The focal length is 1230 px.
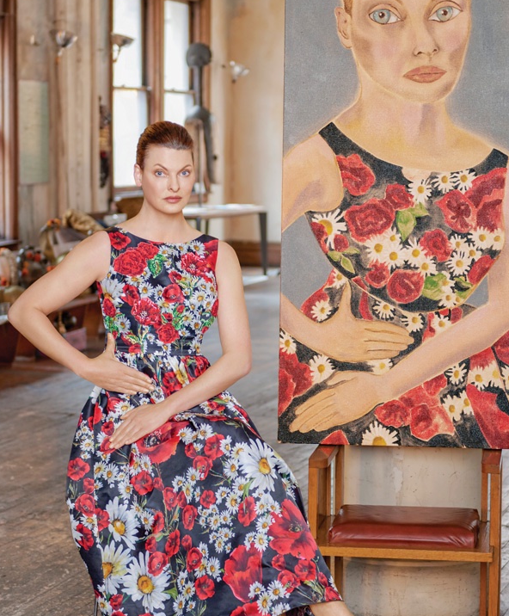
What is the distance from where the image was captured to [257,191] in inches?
625

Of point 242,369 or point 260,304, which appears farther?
point 260,304

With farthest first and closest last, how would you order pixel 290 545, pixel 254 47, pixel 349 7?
pixel 254 47 → pixel 349 7 → pixel 290 545

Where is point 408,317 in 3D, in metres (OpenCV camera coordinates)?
(0.45, 0.03, 3.61)

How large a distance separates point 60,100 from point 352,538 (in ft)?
28.1

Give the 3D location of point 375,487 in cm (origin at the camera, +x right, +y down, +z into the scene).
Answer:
(38, 57, 389)

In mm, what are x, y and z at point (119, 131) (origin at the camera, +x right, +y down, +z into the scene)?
(-1460, -1904, 13328)

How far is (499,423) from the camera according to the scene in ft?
11.8

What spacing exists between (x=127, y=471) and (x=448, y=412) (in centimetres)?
103

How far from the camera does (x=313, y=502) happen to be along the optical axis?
3537mm

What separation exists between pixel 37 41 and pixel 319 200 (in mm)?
7986

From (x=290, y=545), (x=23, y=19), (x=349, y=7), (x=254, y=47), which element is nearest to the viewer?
(x=290, y=545)

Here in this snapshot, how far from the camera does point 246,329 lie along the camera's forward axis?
321cm

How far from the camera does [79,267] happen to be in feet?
10.4

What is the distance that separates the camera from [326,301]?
3.63 meters

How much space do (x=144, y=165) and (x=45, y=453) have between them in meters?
3.51

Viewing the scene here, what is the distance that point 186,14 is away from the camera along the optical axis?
14.8 m

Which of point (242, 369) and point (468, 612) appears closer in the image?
point (242, 369)

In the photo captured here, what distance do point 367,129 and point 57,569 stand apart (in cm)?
206

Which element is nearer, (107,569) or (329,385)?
(107,569)

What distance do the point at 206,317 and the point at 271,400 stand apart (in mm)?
4698

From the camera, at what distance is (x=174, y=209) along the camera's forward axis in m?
3.17

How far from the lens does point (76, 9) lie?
458 inches
